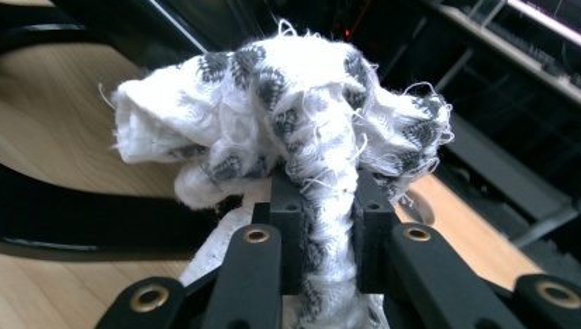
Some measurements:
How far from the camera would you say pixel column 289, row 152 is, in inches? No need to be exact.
3
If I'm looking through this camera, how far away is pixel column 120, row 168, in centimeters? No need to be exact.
21
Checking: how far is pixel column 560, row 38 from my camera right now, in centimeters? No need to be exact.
115
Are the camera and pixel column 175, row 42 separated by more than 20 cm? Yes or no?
No
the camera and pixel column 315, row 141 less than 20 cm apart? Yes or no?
Yes
